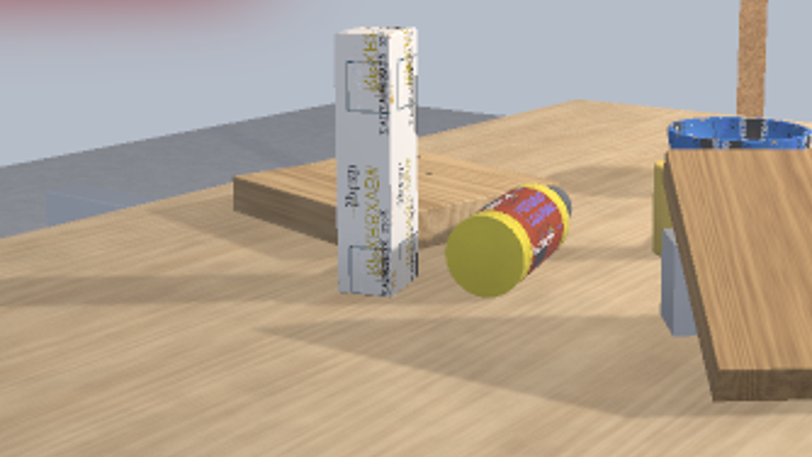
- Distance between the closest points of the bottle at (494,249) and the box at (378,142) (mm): 28
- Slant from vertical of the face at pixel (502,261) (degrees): 0
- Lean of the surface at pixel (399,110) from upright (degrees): 0
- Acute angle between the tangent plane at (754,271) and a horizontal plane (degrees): 28
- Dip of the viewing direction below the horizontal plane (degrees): 14
